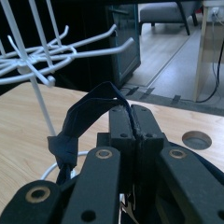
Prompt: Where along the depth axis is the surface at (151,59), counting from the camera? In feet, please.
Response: 7.6

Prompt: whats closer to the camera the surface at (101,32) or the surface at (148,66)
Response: surface at (101,32)

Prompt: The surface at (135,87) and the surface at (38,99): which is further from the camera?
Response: surface at (135,87)

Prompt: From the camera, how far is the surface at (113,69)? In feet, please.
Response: 5.1

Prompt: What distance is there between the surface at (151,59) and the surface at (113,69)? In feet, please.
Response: 3.0

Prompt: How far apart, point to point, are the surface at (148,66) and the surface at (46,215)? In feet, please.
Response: 7.3

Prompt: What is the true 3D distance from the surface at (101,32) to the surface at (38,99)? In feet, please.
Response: 4.1

